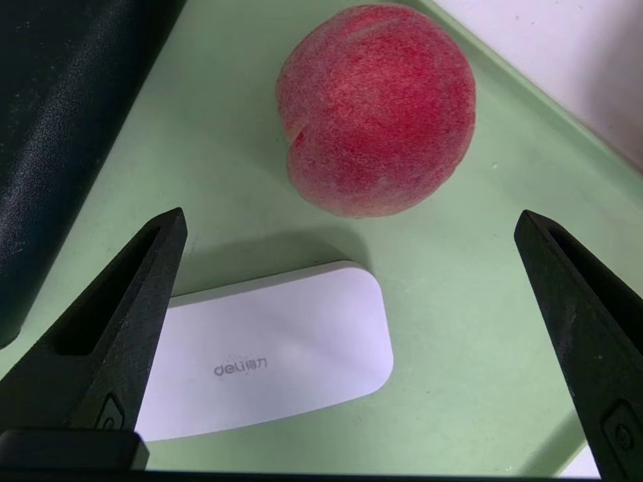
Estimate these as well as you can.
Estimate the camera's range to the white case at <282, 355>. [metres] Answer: ~0.181 m
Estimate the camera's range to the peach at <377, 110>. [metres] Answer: ~0.126 m
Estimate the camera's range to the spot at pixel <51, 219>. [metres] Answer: ~0.163 m
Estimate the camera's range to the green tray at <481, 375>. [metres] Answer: ~0.224 m
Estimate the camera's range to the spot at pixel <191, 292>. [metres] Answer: ~0.205 m
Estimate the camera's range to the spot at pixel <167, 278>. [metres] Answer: ~0.106 m
